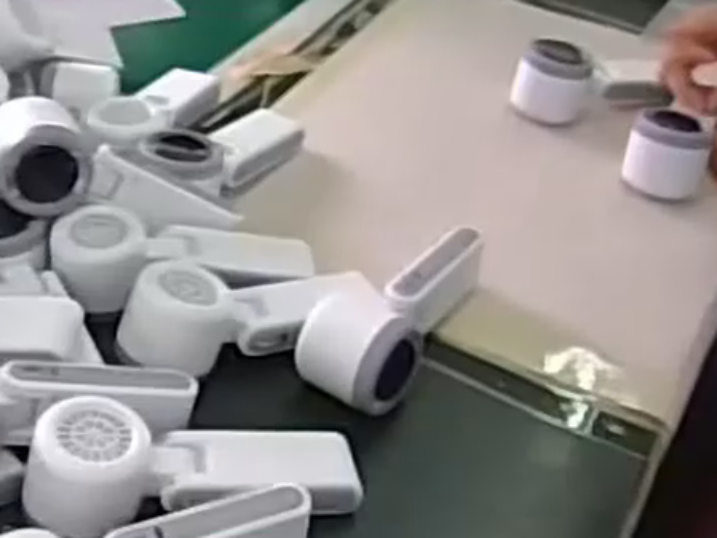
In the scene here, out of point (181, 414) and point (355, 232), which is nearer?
point (181, 414)

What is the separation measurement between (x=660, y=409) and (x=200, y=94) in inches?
16.23

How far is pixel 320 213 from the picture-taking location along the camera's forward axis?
33.92 inches

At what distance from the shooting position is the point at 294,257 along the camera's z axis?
724mm

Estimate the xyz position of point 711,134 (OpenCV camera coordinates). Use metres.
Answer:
(0.259, -0.100, 0.862)

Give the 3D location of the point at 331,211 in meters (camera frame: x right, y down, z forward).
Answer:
(-0.021, -0.043, 0.864)

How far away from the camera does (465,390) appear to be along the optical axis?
674 millimetres

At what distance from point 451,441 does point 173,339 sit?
6.47 inches

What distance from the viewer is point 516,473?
62.5 centimetres

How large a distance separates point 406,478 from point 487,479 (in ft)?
0.142

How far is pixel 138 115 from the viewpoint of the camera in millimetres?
791

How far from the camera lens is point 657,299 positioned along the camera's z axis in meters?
0.726

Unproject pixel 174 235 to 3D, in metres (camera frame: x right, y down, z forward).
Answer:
(-0.114, -0.021, 0.707)

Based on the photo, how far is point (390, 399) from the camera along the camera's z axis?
659mm

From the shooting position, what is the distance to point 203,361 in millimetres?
658

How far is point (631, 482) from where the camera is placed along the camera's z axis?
63.9cm

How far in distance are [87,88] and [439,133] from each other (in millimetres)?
310

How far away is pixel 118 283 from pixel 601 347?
299 mm

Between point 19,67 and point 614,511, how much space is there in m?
0.519
